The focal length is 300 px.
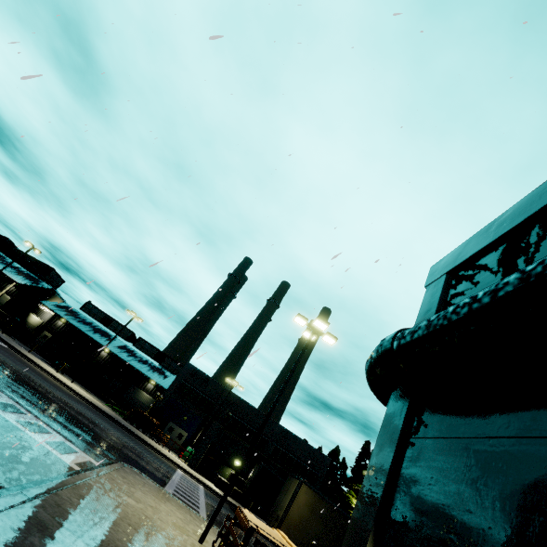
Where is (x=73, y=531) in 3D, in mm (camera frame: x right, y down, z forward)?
(-4134, 5363, 6035)

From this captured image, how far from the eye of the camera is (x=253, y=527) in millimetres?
8616

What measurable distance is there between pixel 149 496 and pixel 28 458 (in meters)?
5.35

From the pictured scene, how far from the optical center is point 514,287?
4.13 meters

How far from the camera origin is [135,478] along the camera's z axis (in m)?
13.0

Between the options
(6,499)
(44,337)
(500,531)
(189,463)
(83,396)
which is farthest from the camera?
(44,337)

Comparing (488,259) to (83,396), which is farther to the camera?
(83,396)

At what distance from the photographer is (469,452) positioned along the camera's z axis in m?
4.79

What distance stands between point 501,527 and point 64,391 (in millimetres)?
31799

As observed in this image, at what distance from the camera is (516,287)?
4100 mm

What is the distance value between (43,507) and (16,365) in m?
21.9

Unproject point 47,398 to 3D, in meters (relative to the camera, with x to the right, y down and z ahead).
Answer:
(-14.13, 7.91, 18.45)

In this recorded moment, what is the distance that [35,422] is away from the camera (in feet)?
40.7

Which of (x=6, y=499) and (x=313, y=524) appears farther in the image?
(x=313, y=524)

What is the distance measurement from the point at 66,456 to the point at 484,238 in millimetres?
15792

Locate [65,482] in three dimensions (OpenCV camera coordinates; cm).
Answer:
(-562, 567, 790)

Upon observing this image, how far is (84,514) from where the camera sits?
7.04 metres

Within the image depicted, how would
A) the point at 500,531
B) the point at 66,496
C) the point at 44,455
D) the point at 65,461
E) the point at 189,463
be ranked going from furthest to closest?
1. the point at 189,463
2. the point at 65,461
3. the point at 44,455
4. the point at 66,496
5. the point at 500,531

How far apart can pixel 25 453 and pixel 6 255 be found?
5263 centimetres

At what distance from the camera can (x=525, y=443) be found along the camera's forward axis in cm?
407

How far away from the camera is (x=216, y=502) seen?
2353 centimetres

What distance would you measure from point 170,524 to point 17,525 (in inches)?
275

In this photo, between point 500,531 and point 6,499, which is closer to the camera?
point 500,531
